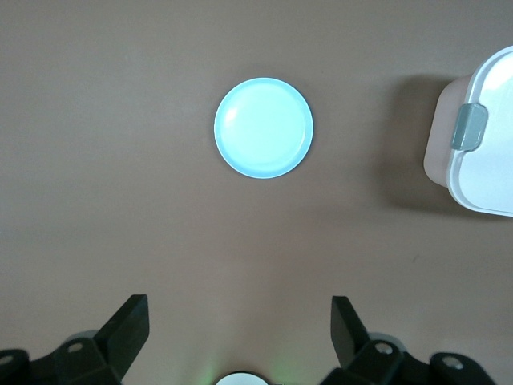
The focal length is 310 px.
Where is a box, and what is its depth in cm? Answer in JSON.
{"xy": [481, 136], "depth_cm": 44.1}
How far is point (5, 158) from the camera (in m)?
0.626
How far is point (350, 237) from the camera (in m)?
0.640
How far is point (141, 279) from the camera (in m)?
0.673
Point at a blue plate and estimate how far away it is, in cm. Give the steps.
Location: (263, 127)
Opposite edges: (213, 128), (313, 128)
Apparent size = 313 - 213 = 100 px
True size ≈ 18.7 cm
Distance from the camera = focal length * true size / apparent size = 310 * 18.7 / 100 = 58.0 cm
